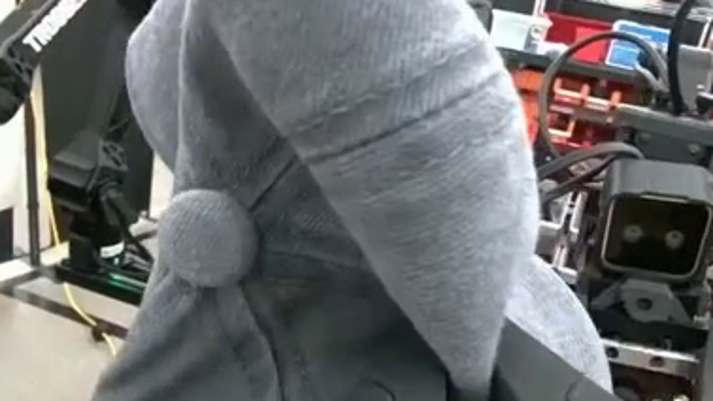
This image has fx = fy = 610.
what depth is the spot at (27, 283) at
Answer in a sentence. The spot at (27, 283) is at a depth of 2768 mm.
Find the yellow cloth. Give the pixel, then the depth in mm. I can't see the yellow cloth here.
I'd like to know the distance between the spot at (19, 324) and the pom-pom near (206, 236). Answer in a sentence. A straight line from the spot at (19, 324) to the pom-pom near (206, 236) would be 2683 mm long.
